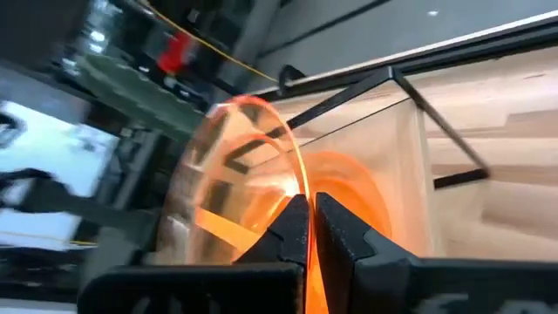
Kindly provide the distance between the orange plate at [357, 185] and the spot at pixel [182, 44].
About 267.6 cm
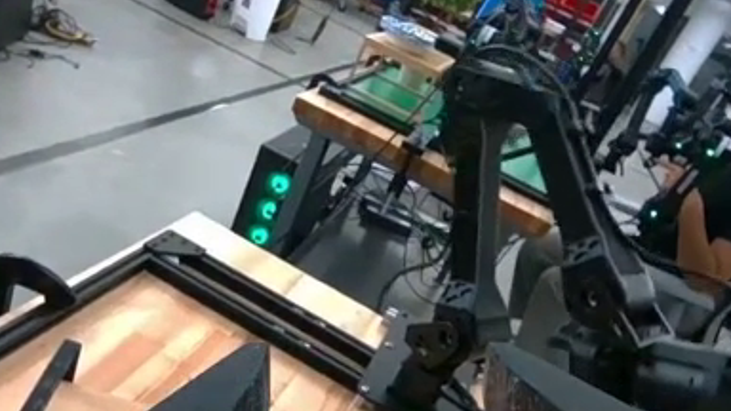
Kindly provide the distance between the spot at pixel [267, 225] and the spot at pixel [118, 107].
About 144.7 cm
